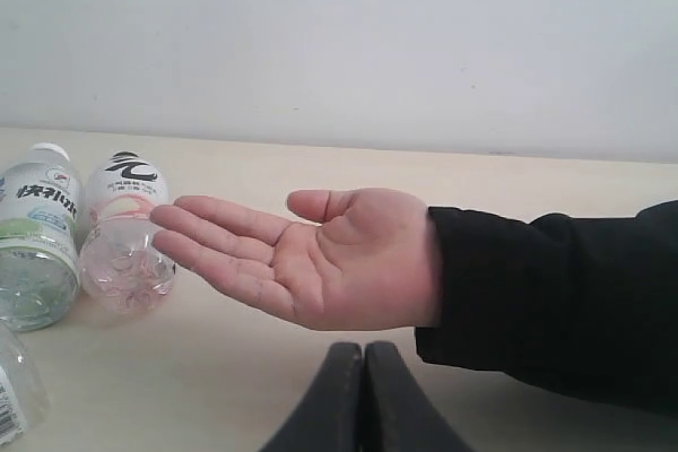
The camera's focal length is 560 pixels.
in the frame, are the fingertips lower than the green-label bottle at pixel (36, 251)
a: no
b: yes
b

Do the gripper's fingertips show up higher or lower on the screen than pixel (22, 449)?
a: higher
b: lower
a

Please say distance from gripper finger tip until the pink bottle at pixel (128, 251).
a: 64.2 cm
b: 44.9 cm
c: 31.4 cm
c

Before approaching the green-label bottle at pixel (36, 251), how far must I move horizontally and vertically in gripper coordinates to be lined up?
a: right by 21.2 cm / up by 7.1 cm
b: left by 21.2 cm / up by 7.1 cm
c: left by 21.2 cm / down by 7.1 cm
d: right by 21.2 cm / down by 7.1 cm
c

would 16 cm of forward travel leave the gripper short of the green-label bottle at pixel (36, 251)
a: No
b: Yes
b

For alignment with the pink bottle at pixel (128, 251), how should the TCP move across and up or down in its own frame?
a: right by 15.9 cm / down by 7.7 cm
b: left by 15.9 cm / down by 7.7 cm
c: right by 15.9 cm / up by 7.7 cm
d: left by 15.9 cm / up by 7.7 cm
b

